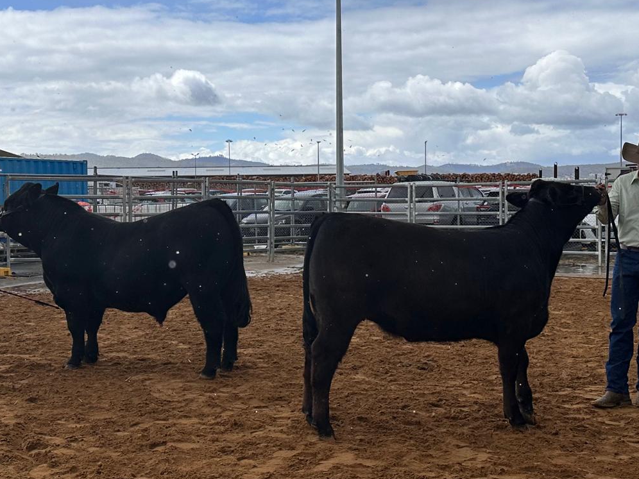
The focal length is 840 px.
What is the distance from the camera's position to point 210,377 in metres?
6.71

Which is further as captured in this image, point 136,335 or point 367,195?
point 367,195

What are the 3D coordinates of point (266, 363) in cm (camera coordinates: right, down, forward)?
(-46, 108, 732)

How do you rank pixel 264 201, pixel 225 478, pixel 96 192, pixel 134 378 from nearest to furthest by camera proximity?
pixel 225 478 → pixel 134 378 → pixel 96 192 → pixel 264 201

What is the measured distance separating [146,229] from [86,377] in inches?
51.5

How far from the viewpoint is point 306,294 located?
553 cm

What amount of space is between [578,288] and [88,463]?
32.2 feet

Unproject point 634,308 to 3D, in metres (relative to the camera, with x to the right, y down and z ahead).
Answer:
(2.23, 0.49, 5.95)

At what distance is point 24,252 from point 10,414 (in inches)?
513

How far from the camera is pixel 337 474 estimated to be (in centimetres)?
446

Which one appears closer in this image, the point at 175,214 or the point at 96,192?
the point at 175,214

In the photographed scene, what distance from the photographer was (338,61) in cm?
2208

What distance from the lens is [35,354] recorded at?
25.5ft

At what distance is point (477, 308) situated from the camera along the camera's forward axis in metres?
5.23

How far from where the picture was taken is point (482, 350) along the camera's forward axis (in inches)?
312

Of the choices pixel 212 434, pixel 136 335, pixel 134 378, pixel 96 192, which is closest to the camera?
pixel 212 434

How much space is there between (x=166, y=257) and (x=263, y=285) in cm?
646

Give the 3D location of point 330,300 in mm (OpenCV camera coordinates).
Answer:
(69, 377, 5183)

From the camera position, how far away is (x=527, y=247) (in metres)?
5.53

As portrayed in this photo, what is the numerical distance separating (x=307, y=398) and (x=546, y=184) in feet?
7.17

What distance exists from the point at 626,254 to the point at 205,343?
393 centimetres

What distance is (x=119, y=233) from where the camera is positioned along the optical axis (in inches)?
283

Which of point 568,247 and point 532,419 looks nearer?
point 532,419
